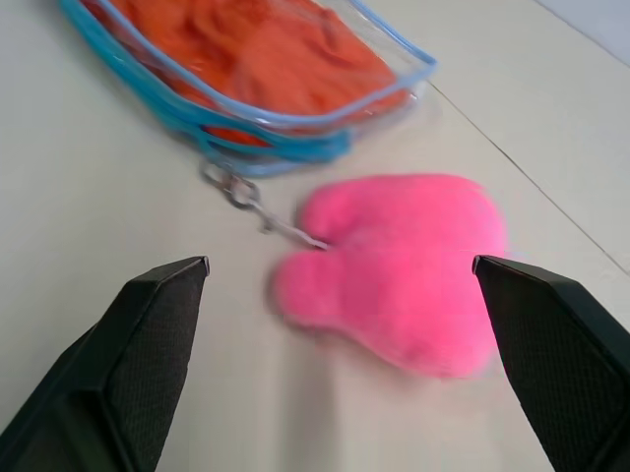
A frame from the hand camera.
The z-distance from the camera to the point at (323, 62) is 0.252 metres.
Taking depth into account, the point at (419, 185) and the point at (148, 452) are 0.141 metres apart.
The camera is separated from the point at (180, 383) by 0.082 metres.
The estimated depth of the point at (148, 452) from the camera is 0.065 metres.
The point at (419, 185) appears at a camera distance of 0.169 metres.
Measured from the camera, the point at (381, 354) is 0.152 metres away.
From the viewpoint of this photo, the point at (608, 260) is 0.249 metres away.
The camera sees the point at (381, 382) at a depth of 0.154 metres.
